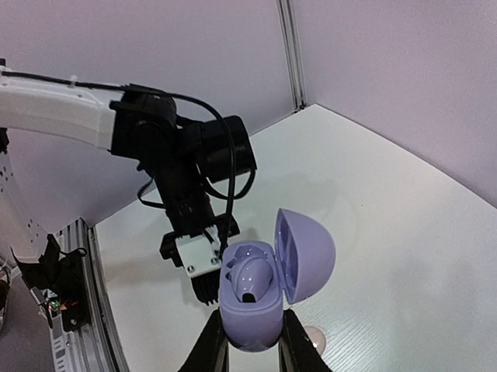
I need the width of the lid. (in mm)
21 millimeters
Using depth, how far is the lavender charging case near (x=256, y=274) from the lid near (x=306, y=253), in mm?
18 millimeters
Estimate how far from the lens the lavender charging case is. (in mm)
79 millimeters
